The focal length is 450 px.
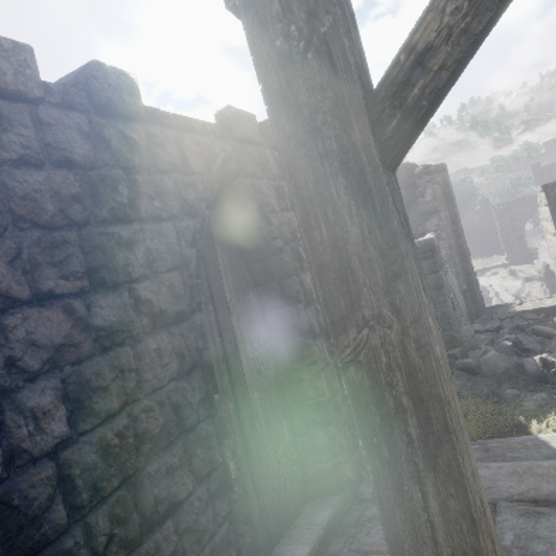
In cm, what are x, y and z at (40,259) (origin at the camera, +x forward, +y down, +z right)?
(260, -11, -141)

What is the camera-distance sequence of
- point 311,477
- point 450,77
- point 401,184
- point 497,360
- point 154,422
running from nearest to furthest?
point 450,77
point 154,422
point 311,477
point 497,360
point 401,184

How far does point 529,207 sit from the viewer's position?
4666 centimetres

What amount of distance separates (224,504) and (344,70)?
3.51m

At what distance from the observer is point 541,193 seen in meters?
19.4

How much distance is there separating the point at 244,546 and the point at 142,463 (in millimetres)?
1412

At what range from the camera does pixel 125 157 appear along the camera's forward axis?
11.0 feet

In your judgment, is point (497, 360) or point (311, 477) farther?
point (497, 360)

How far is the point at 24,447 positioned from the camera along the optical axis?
2.32 metres

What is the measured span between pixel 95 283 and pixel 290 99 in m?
2.10

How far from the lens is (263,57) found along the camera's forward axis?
135 cm

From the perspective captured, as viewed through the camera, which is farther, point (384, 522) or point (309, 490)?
point (309, 490)

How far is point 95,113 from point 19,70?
2.07 ft

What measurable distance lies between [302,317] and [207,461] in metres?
2.35

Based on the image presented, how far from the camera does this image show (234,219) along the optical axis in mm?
5089

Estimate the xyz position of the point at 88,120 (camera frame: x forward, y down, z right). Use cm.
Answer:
(310, -111, -135)

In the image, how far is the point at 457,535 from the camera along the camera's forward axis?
1337 mm

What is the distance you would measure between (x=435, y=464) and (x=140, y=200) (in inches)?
112

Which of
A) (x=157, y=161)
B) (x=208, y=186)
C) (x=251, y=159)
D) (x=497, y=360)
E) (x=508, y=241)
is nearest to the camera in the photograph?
(x=157, y=161)

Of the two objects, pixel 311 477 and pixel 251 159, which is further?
pixel 311 477

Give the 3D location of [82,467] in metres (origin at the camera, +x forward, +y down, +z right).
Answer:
(2.62, 1.11, -1.15)

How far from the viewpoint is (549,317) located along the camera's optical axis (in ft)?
64.7

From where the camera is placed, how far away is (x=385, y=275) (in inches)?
51.6
